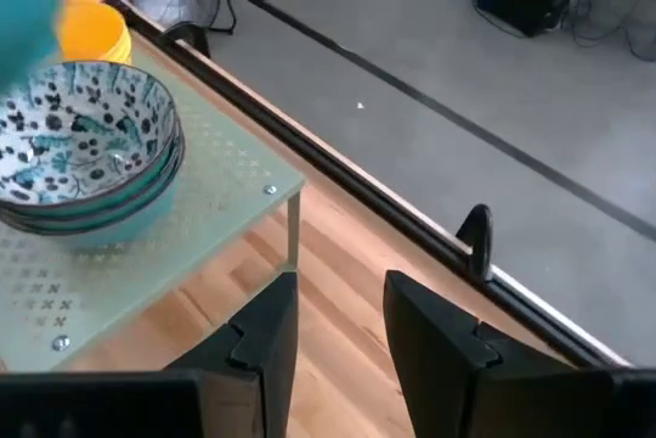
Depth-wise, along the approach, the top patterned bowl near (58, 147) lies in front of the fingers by 16.0cm.
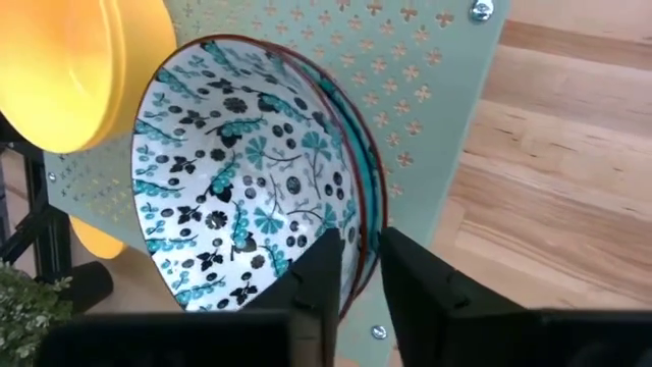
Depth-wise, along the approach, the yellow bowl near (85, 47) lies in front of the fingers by 13.5cm.
